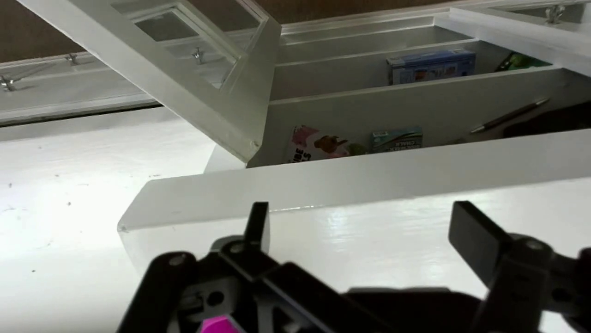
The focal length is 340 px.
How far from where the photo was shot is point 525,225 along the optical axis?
0.756 ft

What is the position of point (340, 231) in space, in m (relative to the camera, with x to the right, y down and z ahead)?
(0.029, 0.042, 0.230)

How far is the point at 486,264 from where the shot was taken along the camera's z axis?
131 millimetres

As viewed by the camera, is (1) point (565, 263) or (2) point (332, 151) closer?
(1) point (565, 263)

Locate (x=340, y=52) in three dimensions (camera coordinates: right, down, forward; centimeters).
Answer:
(13.9, -38.6, 112.3)

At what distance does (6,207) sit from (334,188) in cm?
48.9

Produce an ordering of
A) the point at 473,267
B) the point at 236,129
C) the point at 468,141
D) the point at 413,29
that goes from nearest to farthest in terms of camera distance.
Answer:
the point at 473,267
the point at 236,129
the point at 468,141
the point at 413,29

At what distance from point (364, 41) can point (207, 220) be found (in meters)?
1.027

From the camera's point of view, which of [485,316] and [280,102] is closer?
[485,316]

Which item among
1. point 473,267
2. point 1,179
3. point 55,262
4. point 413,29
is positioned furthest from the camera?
point 413,29

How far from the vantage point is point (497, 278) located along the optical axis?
0.092 metres

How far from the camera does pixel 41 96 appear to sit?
61.5 cm

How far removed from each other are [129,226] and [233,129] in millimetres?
126

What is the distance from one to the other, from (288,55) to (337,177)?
95.6cm

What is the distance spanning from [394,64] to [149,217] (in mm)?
709

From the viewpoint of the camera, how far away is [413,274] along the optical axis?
0.831 feet

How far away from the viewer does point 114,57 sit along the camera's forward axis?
0.275m

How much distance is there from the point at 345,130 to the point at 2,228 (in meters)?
0.549

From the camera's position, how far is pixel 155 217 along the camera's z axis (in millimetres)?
230

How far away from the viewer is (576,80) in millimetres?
572

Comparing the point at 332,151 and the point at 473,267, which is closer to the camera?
the point at 473,267

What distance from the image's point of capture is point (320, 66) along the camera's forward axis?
84.7 cm

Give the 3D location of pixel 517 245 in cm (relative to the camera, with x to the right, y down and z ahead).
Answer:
(7.6, 2.7, 11.7)
